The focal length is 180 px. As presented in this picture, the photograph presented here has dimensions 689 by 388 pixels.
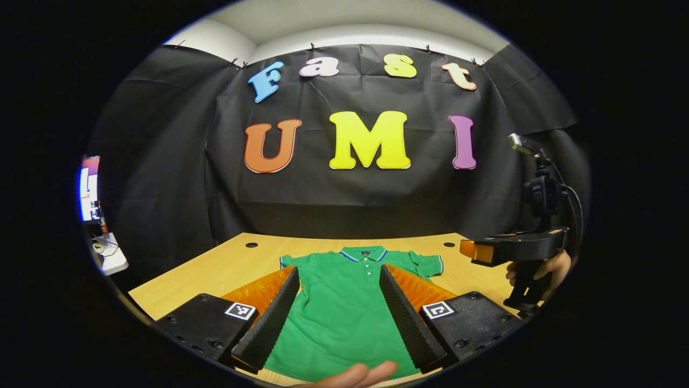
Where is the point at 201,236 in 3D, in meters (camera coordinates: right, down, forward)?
(-0.772, 0.226, 0.681)

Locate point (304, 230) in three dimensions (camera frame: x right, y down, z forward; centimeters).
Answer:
(-17.1, 15.7, 74.0)

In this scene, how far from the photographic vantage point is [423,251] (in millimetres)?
553

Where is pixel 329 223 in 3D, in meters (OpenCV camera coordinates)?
(-0.059, 0.118, 0.729)

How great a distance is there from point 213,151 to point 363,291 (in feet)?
3.242

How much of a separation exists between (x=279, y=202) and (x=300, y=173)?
173 mm

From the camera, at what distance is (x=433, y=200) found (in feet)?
2.257

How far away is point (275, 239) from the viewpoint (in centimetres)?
69.8

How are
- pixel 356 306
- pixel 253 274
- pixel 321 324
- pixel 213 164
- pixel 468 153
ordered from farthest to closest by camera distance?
1. pixel 213 164
2. pixel 468 153
3. pixel 253 274
4. pixel 356 306
5. pixel 321 324

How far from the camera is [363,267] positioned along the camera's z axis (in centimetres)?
46.4

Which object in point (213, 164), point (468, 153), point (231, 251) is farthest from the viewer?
point (213, 164)

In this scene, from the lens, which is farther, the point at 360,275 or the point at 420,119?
the point at 420,119

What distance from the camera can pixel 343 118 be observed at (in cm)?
70.4

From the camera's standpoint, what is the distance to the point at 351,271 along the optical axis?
1.471 ft

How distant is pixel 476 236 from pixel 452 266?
1.188 ft

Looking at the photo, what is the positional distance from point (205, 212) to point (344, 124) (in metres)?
0.879

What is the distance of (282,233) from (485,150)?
1060mm

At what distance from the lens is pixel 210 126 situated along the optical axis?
2.273ft

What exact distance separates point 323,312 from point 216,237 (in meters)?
0.823

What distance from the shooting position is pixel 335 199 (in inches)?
28.14

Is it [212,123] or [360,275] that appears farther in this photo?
[212,123]

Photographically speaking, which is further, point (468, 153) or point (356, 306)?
point (468, 153)

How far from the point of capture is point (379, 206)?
70.5 cm
